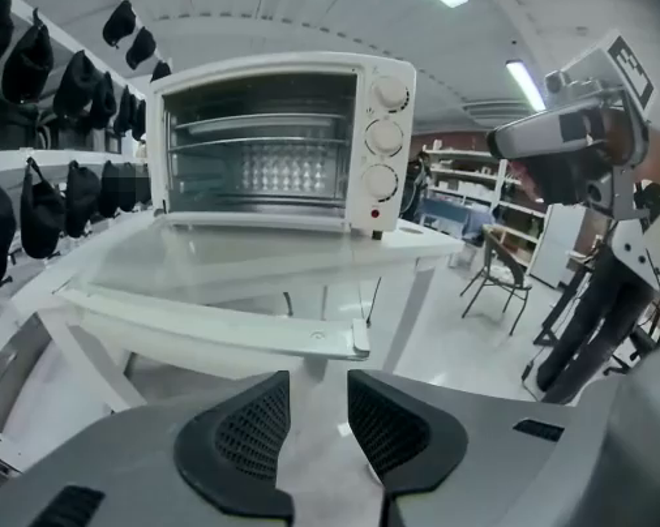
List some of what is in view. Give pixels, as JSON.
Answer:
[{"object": "oven", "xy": [285, 140]}, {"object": "door", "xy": [232, 268]}]

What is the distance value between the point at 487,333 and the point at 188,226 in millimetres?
1861

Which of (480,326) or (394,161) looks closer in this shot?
(394,161)

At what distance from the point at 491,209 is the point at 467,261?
4.492 ft

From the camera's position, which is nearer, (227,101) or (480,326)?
(227,101)

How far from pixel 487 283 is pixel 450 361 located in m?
0.80

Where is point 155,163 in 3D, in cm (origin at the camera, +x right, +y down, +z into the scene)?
(-29.5, -17.8, 24.7)

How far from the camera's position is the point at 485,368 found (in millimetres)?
963

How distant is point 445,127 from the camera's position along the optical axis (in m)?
3.93

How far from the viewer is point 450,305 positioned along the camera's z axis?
158.5 cm

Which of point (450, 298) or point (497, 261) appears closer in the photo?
point (497, 261)

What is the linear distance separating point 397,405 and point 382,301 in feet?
5.11

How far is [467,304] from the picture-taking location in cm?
162.7

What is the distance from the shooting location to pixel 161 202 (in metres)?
0.28

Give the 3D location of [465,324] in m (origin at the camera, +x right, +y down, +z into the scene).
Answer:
(1.068, 0.463, 1.360)

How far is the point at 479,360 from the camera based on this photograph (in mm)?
1024

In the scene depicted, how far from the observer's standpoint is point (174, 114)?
0.24m

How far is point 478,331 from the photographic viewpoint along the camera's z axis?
1277 mm
